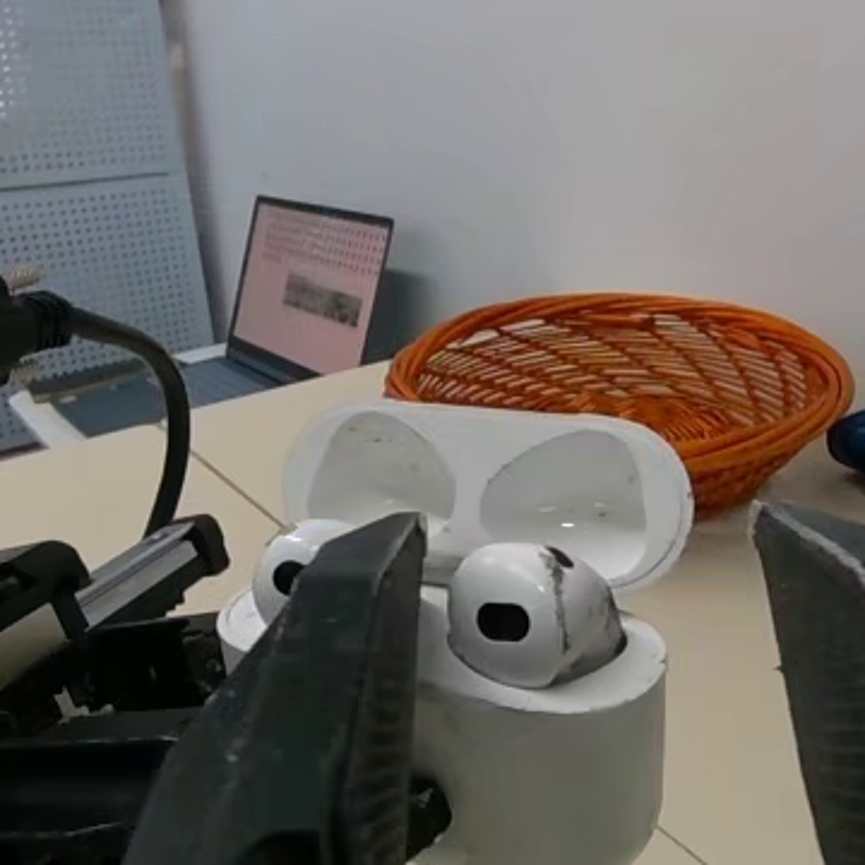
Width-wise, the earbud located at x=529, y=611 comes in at 2.1 centimetres.
